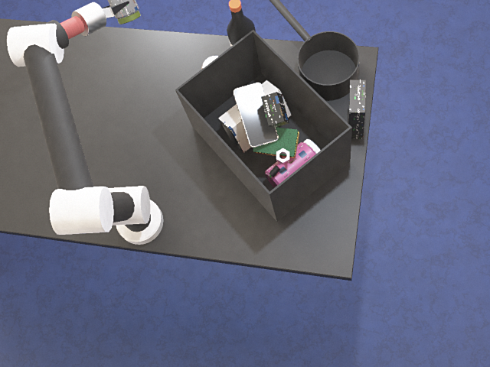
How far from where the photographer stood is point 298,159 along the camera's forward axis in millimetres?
1754

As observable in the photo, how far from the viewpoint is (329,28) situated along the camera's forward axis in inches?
120.23

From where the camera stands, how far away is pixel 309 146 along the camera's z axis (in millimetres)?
1769

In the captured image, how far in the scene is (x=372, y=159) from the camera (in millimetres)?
2809

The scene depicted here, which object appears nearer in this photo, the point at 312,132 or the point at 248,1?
the point at 312,132

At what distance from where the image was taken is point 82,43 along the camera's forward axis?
2.07 m

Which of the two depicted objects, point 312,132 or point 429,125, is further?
point 429,125

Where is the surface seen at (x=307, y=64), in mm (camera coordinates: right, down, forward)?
(180, -344, 1943)

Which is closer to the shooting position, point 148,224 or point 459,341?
point 148,224

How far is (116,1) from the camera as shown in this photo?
5.748 ft

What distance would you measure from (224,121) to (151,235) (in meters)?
0.36

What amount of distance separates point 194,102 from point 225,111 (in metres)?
0.13

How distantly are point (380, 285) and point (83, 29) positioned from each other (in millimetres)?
1535

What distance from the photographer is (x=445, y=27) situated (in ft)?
9.78

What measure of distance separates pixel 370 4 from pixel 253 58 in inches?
55.64

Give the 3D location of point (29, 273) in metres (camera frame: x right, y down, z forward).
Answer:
(-0.906, 0.378, 2.826)

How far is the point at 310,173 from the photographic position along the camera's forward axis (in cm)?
167.4
